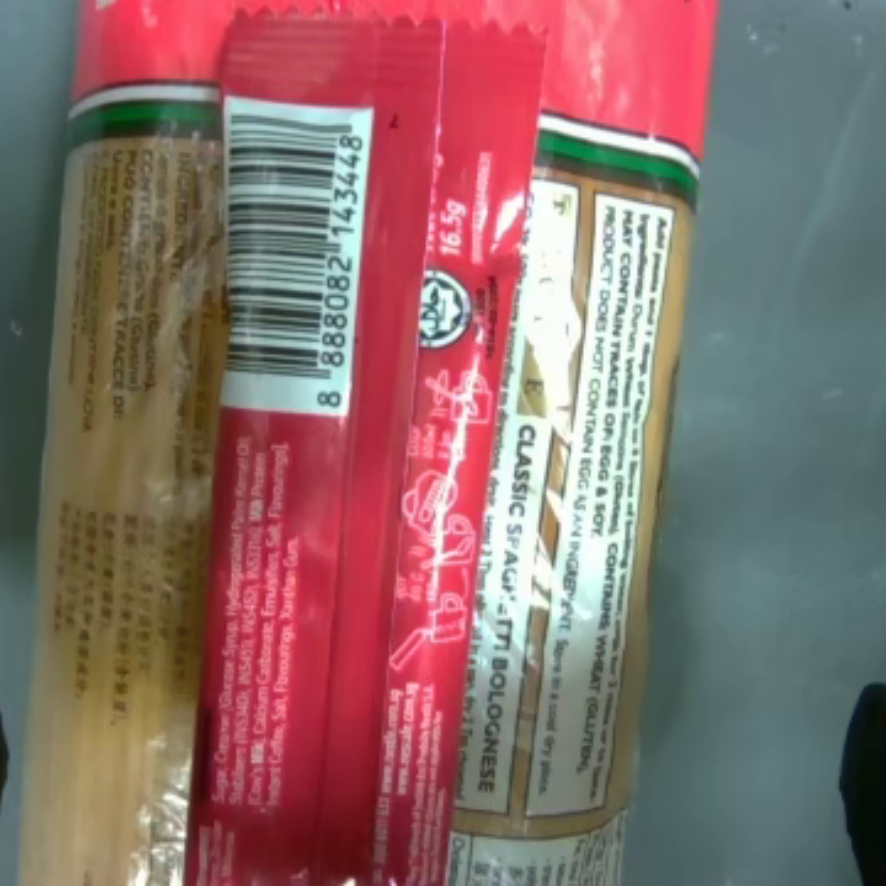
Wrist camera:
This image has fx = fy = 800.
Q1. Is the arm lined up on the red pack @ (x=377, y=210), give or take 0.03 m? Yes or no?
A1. no

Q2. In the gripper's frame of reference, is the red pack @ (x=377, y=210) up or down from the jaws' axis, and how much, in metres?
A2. up: 0.059 m

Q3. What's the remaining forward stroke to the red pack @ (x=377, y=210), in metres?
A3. ~0.006 m

